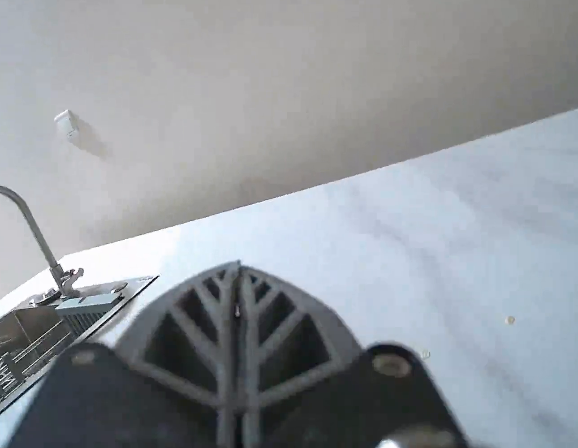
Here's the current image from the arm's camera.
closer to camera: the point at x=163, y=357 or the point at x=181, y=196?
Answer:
the point at x=163, y=357
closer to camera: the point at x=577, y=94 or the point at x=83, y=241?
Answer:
the point at x=577, y=94
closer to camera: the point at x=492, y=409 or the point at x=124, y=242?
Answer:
the point at x=492, y=409
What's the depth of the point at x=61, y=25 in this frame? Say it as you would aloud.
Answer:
one hundred ten centimetres
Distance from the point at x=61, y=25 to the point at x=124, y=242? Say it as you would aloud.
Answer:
sixty-five centimetres
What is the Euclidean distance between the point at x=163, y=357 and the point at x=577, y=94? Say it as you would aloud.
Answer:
ninety centimetres
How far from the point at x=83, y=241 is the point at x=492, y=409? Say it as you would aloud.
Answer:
one hundred fifty centimetres
